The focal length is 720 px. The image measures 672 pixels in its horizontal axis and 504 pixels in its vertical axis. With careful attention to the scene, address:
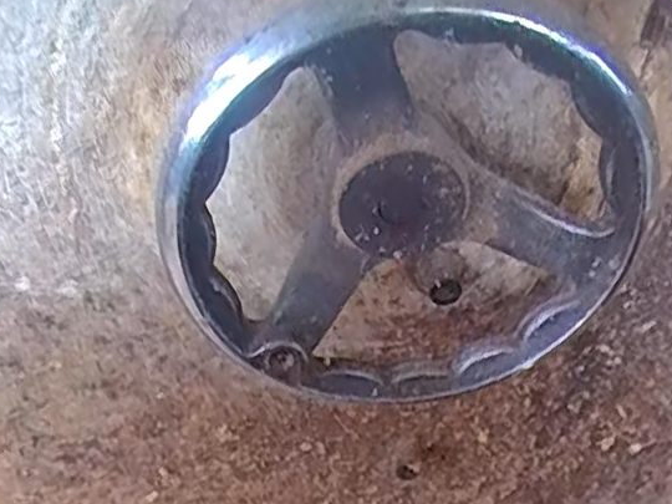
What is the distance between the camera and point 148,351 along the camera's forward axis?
0.346 metres

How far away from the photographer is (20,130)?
0.887 ft

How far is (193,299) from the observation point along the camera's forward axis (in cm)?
25.3

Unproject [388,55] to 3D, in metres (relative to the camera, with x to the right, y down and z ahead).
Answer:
(0.015, -0.057, 0.211)

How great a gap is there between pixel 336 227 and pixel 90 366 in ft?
0.523

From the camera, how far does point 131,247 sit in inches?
12.14

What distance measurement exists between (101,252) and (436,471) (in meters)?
0.220

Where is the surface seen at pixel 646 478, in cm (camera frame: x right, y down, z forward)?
(17.5, 12.8, 41.6)

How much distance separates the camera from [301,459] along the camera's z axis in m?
0.396

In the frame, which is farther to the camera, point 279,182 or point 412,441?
point 412,441

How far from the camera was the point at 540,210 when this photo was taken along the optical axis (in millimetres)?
254

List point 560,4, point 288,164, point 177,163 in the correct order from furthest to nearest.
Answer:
point 288,164
point 560,4
point 177,163

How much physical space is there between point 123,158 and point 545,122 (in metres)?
0.166

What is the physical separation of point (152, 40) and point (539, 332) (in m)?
0.178

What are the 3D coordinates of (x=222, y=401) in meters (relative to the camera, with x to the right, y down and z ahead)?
(-0.058, 0.076, 0.367)

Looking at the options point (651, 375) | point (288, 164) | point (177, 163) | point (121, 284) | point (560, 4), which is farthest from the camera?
point (651, 375)

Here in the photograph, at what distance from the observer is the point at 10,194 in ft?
0.948

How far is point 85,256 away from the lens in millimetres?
312

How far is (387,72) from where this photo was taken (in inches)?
8.56

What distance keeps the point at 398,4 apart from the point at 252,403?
9.23 inches

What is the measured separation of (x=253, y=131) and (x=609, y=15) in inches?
5.33

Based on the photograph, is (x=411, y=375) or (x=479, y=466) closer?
(x=411, y=375)

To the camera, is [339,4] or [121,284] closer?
[339,4]
